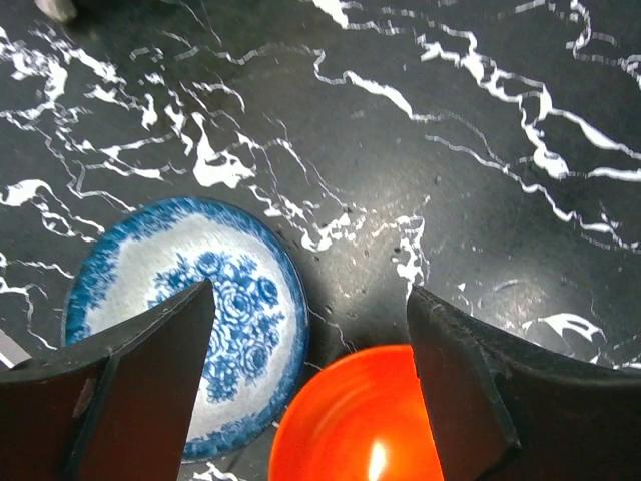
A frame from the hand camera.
Estimate how far from the lens pixel (614, 128) is. Report lengths in metres. Digits only.

0.214

dist pixel (510, 31) to pixel (123, 258)? Report lengths in metres. Digits only.

0.253

I want to know how far pixel (522, 267) is from pixel (529, 79). Report lengths in metres. Digits only.

0.109

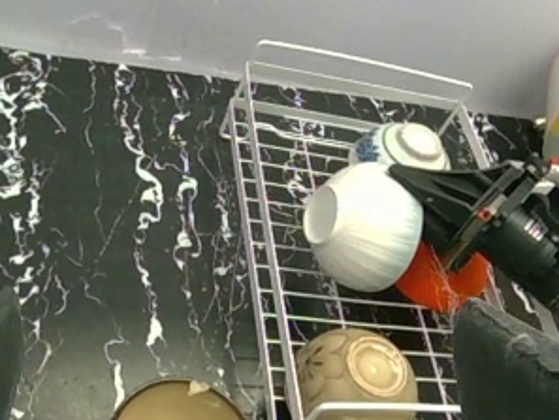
Estimate how far from the lens pixel (149, 187) is. Report lengths in metres. Digits only.

0.753

dist pixel (369, 411) to pixel (207, 112)? Report lengths in metres. Digits only.

0.427

I want to know how far pixel (328, 21) is from pixel (324, 353). Report lengths in metres. Digits only.

0.456

